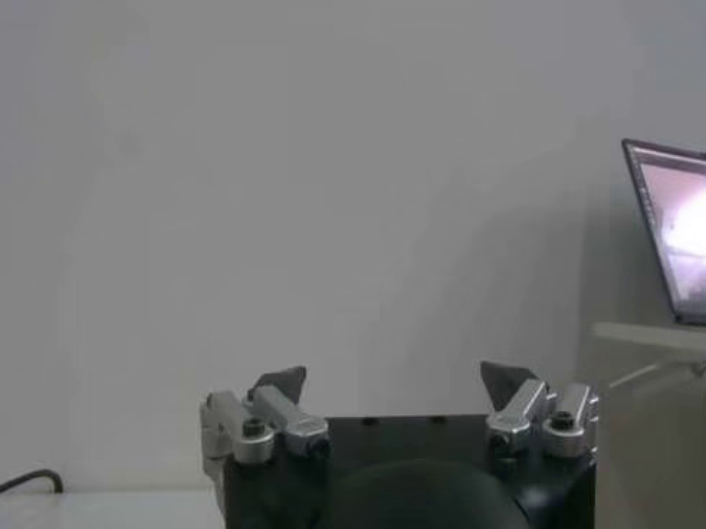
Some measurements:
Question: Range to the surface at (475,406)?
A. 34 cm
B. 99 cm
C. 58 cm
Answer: C. 58 cm

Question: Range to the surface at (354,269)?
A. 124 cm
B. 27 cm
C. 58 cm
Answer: C. 58 cm

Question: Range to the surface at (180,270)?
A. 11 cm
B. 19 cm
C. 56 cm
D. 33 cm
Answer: C. 56 cm

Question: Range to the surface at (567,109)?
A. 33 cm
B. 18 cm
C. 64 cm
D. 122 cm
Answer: C. 64 cm

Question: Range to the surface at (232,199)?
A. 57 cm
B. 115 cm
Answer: A. 57 cm

